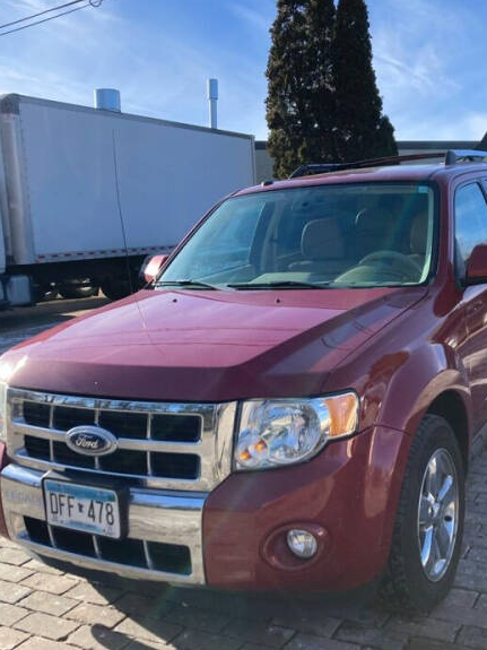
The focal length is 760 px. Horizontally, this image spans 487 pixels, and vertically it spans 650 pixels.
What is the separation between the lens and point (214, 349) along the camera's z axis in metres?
2.71

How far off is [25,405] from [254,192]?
2.20 metres

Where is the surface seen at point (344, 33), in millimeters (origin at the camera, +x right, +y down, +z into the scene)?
(2722, -7858, 20783)

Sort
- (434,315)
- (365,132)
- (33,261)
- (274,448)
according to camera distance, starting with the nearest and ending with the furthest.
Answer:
1. (274,448)
2. (434,315)
3. (33,261)
4. (365,132)

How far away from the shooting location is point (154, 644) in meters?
2.97

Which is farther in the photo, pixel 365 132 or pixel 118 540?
pixel 365 132

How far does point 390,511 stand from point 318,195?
6.87 feet

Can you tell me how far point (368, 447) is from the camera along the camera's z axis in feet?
8.34

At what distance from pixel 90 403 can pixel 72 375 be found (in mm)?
155

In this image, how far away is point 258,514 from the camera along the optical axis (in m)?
2.42

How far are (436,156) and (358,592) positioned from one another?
3.07 m

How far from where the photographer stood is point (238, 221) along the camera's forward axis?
4439mm

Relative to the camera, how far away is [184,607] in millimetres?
3247

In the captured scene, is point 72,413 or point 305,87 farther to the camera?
point 305,87

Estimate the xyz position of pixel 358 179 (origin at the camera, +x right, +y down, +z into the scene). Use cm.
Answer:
(63, -79, 417)

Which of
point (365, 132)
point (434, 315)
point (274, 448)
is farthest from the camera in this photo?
point (365, 132)

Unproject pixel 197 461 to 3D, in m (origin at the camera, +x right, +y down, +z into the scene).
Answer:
(-0.15, 0.45, 2.51)

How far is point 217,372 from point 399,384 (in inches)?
26.9

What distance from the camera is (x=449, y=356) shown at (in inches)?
125

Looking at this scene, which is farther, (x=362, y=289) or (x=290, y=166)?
(x=290, y=166)

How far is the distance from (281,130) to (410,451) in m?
19.3

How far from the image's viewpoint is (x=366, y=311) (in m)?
3.03

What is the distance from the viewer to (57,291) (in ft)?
53.1
